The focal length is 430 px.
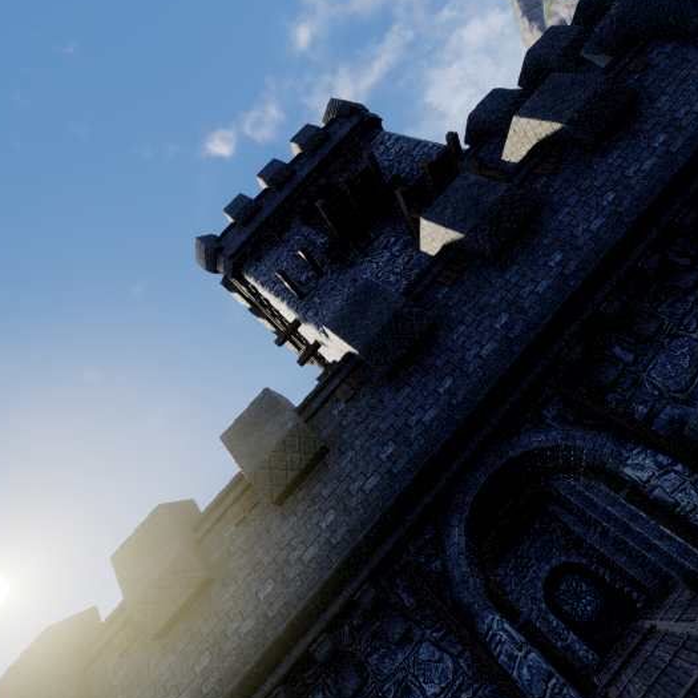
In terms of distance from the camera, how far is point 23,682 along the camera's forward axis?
731 cm

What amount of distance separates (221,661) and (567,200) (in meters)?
10.0

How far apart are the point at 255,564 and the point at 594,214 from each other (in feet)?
28.1

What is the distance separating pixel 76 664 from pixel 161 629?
2.12 metres

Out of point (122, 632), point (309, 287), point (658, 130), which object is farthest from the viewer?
point (309, 287)

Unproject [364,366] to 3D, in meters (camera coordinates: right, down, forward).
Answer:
(0.31, 0.35, 8.22)

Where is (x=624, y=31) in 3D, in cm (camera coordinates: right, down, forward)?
(604, -696, 963)

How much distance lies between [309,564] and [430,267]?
19.7ft

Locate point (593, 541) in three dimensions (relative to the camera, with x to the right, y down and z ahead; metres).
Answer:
(10.55, 8.34, 18.02)

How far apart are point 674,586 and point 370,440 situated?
1660 cm

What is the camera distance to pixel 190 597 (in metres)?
7.09

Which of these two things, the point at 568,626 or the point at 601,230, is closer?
the point at 601,230

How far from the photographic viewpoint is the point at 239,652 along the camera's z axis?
6.49 m

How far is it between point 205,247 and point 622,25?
57.6 feet

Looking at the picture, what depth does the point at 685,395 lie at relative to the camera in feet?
20.1

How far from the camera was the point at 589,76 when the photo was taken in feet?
28.7

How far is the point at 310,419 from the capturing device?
26.6 feet

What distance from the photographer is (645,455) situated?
5799 mm

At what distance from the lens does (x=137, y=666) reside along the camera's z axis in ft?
23.3

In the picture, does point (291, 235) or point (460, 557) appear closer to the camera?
point (460, 557)

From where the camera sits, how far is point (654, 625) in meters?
13.9

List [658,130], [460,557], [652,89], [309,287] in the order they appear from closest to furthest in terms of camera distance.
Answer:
[460,557] < [658,130] < [652,89] < [309,287]
